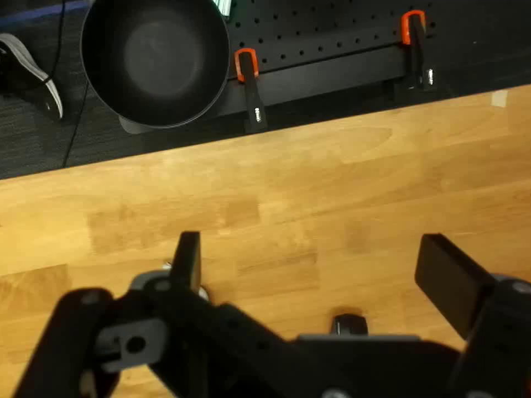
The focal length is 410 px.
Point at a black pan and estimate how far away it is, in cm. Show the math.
Position in the image: (156, 56)
Edges: (83, 64), (229, 64)
Size in pixels = 229 - 83 = 146 px
Real size ~ 21.2 cm
Depth = focal length * real size / size in pixels = 410 * 21.2 / 146 = 59.5 cm
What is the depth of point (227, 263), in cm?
66.6
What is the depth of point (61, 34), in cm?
141.8
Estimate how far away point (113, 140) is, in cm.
147.1
